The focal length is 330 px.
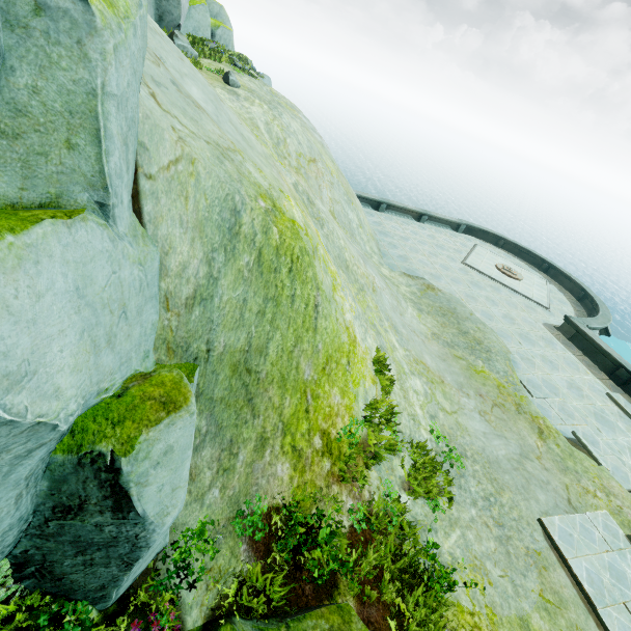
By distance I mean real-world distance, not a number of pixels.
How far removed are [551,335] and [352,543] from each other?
1684 cm

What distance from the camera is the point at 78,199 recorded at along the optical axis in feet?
7.97

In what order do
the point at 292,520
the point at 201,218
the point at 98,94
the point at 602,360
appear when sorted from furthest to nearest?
the point at 602,360, the point at 292,520, the point at 201,218, the point at 98,94

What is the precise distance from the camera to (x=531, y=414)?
10910 mm

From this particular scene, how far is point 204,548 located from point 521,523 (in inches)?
277

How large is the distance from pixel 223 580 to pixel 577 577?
7199mm

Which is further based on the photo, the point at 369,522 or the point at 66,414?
the point at 369,522

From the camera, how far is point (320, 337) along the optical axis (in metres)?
5.49

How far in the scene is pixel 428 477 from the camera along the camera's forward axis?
7.39 meters

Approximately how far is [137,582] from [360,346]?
500 cm

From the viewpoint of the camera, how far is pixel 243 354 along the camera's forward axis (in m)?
4.63

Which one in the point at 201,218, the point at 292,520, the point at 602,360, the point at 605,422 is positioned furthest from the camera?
the point at 602,360

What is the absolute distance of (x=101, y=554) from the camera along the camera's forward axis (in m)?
3.23

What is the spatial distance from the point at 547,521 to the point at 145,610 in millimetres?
8265

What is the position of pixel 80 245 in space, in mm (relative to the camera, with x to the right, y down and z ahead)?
(-1680, -503, 2345)

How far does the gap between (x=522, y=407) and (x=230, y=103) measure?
46.1 feet

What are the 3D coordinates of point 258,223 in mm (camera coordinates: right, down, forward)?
(-726, -1181, 4220)

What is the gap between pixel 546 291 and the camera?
22470 millimetres

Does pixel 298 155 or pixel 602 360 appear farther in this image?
pixel 602 360

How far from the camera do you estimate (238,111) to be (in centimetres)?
1098

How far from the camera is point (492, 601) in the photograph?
5949mm

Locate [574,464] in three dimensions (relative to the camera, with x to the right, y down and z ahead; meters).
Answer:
(7.44, 4.27, 9.71)

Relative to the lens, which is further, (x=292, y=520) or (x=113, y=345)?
(x=292, y=520)
